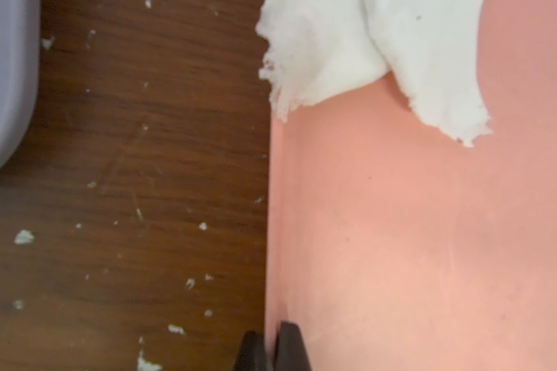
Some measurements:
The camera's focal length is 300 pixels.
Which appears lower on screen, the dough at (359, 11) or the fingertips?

the fingertips

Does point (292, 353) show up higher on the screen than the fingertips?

no

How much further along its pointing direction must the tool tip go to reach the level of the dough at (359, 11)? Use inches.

1.3 inches

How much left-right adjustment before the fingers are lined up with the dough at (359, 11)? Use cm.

right 3.0 centimeters

